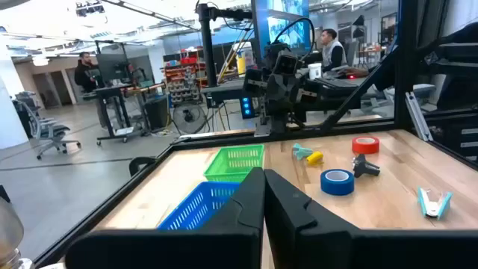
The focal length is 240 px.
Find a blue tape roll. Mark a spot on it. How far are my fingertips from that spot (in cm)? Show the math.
Where the fingertips would meet: pixel (263, 179), depth ~ 11.0 cm
Blue tape roll: pixel (331, 179), depth ~ 38.3 cm
Forward = object depth - fingertip depth = 38.3 - 11.0 = 27.3 cm
Right of the fingertips ~ 13.3 cm
Down from the fingertips ~ 4.9 cm
Straight-line distance = sqrt(forward**2 + right**2 + down**2) = sqrt(27.3**2 + 13.3**2 + 4.9**2) = 30.8 cm
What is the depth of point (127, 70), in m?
3.702
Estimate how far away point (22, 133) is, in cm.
380.9
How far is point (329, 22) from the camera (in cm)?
308.5
